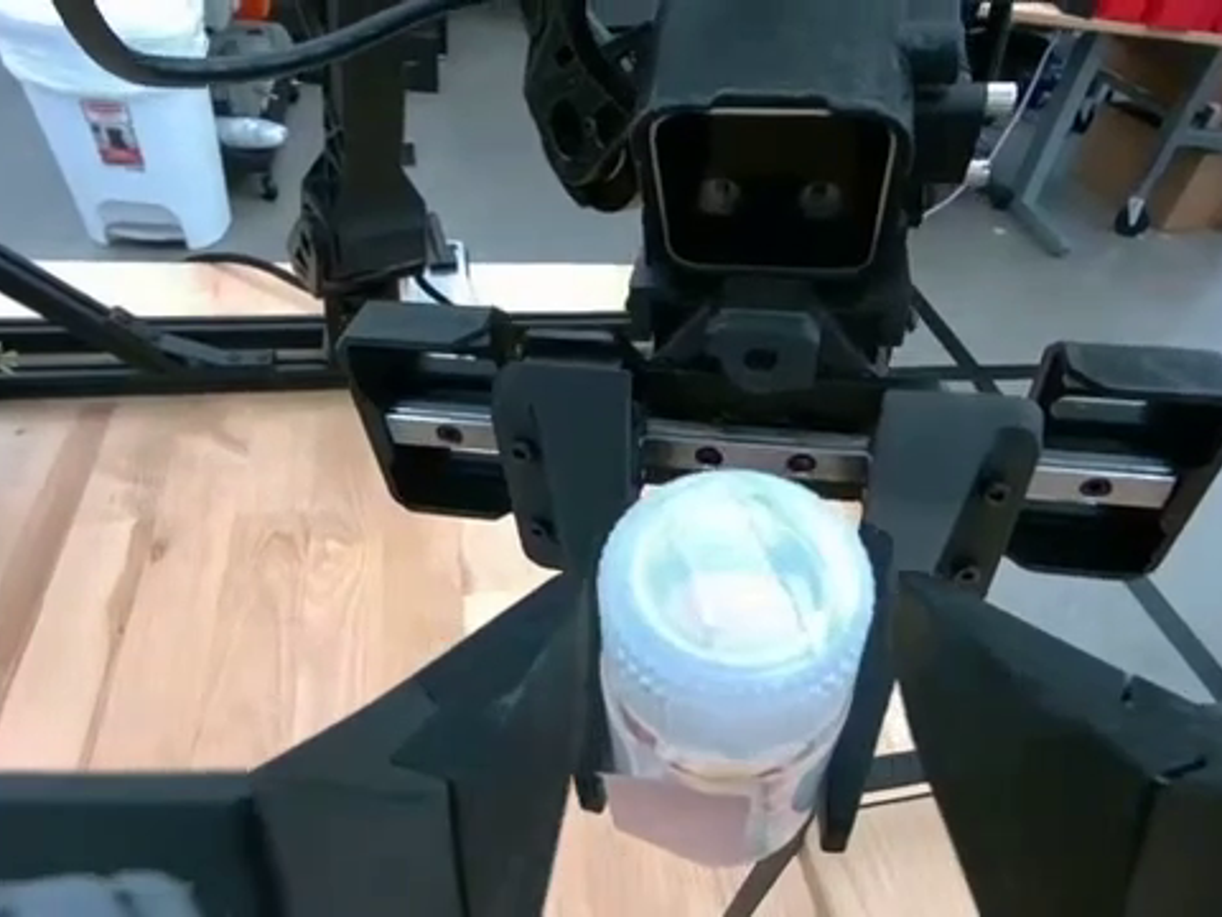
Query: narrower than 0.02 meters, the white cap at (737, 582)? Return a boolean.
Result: false
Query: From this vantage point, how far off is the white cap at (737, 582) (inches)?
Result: around 3.7 inches
